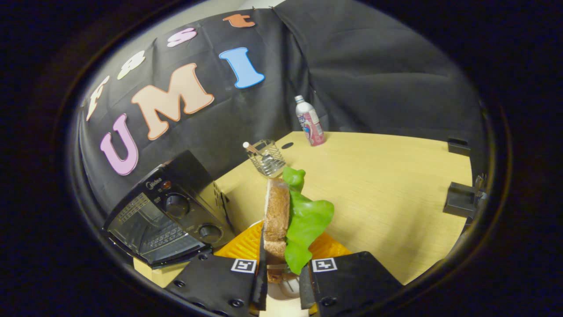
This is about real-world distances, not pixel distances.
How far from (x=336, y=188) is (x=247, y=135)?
0.517m

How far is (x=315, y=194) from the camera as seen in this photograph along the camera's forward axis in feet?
0.870

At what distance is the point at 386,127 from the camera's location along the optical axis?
649mm

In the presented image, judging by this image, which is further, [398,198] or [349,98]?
[349,98]

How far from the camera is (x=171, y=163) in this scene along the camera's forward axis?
157 millimetres

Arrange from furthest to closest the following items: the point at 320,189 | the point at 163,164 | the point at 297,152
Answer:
the point at 297,152
the point at 320,189
the point at 163,164

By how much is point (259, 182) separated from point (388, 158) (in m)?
0.339

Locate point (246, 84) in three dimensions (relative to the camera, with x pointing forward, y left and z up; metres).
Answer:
(0.571, 0.181, 0.437)

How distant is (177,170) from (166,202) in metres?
0.056

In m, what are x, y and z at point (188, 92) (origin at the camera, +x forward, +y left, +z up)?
(0.447, 0.424, 0.359)

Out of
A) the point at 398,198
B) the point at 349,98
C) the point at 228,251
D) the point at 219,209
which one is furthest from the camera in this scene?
the point at 349,98

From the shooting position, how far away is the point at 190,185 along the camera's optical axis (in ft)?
0.586

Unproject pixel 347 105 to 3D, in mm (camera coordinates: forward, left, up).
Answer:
(734, -370, 400)

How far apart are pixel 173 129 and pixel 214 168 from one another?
0.931 ft

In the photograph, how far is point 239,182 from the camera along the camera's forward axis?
18.02 inches

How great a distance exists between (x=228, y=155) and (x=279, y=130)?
0.291 meters

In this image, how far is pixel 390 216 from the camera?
151 millimetres

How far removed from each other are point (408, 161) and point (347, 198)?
6.64 inches

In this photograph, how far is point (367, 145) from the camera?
0.342 m

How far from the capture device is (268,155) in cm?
35.8

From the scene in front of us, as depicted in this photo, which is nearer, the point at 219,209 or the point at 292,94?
the point at 219,209

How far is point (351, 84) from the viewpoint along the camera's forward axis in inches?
24.39

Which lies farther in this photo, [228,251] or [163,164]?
[163,164]
